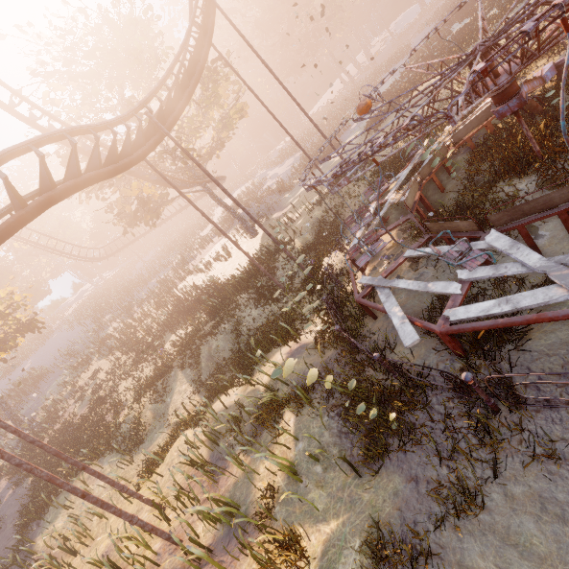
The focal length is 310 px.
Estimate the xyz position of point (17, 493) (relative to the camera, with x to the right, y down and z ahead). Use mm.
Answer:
(-15877, 12454, 18295)

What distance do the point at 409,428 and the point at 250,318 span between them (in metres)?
10.9

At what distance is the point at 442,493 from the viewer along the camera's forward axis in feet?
15.6

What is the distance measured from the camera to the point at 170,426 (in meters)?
14.9

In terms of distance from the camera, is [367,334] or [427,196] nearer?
[367,334]

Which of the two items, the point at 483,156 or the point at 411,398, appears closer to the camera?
the point at 411,398

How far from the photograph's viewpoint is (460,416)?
5.45m

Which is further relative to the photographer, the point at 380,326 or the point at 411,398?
the point at 380,326

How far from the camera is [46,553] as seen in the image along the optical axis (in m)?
12.8

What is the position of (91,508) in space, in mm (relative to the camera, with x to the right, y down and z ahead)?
(-8638, 10014, 13762)

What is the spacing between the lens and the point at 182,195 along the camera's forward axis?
1395 centimetres

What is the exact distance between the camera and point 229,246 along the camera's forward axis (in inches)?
1234

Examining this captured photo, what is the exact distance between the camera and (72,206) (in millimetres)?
67096

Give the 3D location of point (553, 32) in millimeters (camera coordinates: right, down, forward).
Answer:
(5572, -5233, 6360)

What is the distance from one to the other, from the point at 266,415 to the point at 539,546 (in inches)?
264

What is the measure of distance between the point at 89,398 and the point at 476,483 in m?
26.4

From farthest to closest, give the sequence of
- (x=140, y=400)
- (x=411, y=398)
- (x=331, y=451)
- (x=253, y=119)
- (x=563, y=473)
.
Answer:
(x=253, y=119) → (x=140, y=400) → (x=331, y=451) → (x=411, y=398) → (x=563, y=473)

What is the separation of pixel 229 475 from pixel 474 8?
4039 centimetres

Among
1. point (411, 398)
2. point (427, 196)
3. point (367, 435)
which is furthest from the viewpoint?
point (427, 196)

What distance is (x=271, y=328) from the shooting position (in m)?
14.3

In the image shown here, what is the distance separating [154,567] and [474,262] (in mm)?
10434

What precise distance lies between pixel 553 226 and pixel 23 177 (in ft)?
318

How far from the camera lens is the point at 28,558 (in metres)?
12.9
